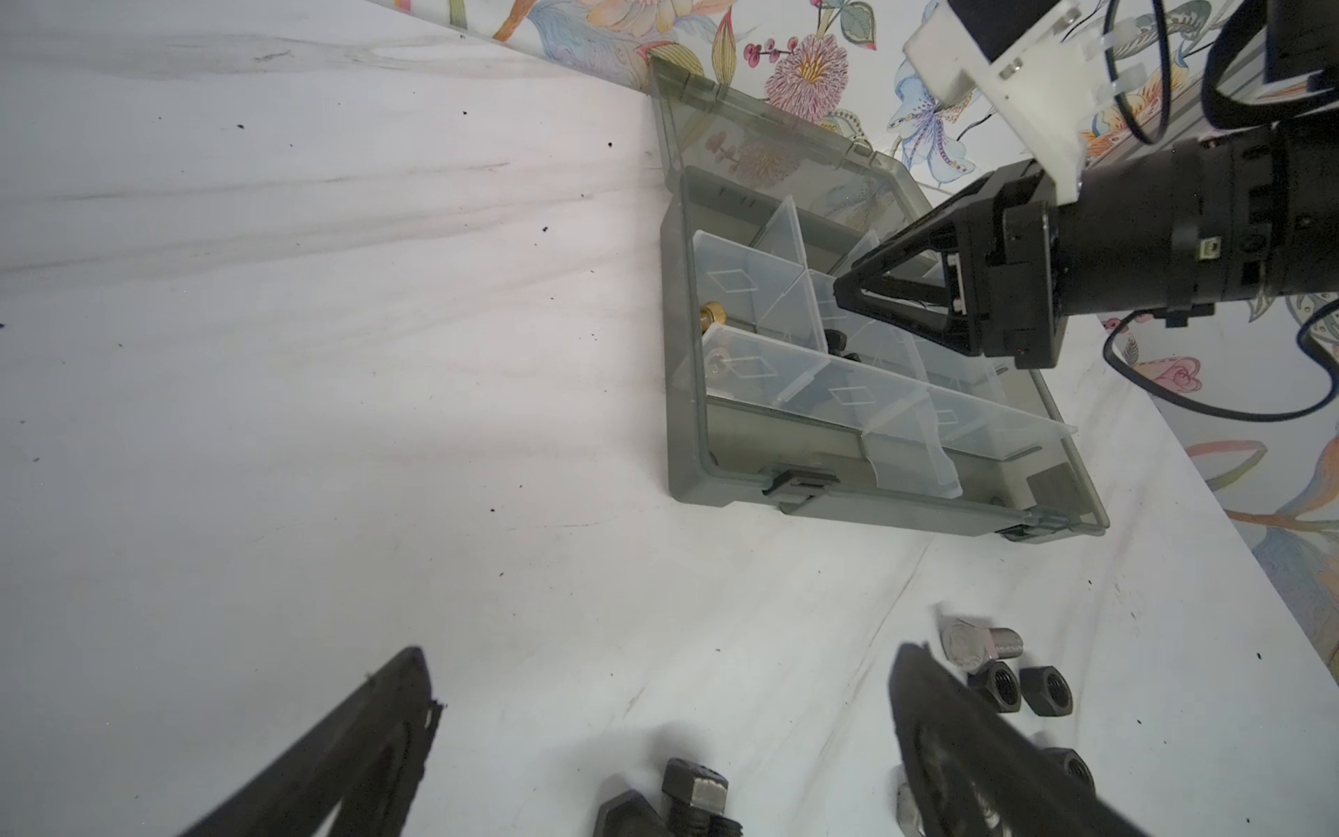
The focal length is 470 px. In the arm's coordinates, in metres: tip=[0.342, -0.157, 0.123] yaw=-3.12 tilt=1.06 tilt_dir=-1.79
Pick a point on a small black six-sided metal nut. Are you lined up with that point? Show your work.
Small black six-sided metal nut: at (992, 681)
Going straight down, the gripper lands at: (553, 691)
Offset right in the image ≈ 0.227 m
Offset up in the image ≈ 0.005 m
Image right, in the arm's axes = (cos(yaw), sin(yaw)) = (cos(-3.12), sin(-3.12)) = (-1.000, -0.022)
Image up, in the arm's axes = (-sin(yaw), cos(yaw)) = (0.022, -1.000)
Move = offset right * image right + offset up * image up = 0.227 * (-1.000, -0.022) + 0.005 * (0.022, -1.000) = (-0.227, -0.010) m
New position = tip + move = (0.342, -0.157) + (-0.227, -0.010) = (0.115, -0.167) m
Distance to move = sqrt((-0.227)^2 + (-0.010)^2) = 0.227 m
Lined up (within 0.02 m)? 0.227 >= 0.02, so no
